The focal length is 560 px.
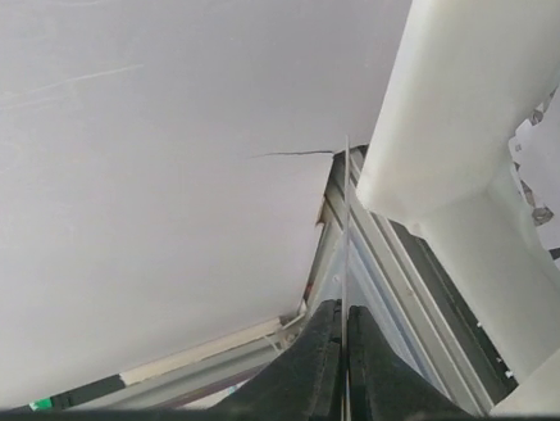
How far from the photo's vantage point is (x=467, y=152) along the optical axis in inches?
9.42

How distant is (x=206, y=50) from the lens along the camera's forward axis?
0.296m

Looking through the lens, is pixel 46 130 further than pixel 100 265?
No

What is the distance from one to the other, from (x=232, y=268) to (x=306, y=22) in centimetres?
26.4

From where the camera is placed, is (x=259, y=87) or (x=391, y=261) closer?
(x=259, y=87)

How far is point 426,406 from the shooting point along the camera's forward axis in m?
0.078

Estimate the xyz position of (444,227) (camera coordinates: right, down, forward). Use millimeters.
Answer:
(80, 8, 264)

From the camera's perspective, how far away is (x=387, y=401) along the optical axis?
80mm

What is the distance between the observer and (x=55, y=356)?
0.501 m

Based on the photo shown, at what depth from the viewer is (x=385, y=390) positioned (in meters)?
0.085

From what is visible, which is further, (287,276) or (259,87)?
(287,276)

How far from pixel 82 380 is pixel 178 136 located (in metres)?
0.329

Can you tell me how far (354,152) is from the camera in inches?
17.00

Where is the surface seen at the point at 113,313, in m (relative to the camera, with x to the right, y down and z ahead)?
(-0.139, 0.088, 0.486)

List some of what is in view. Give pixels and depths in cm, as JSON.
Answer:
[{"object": "white tray", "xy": [487, 66], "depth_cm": 19.9}]

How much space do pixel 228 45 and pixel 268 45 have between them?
2.3cm

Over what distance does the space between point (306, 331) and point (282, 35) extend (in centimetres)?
22.2

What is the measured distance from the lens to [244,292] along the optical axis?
1.819 ft
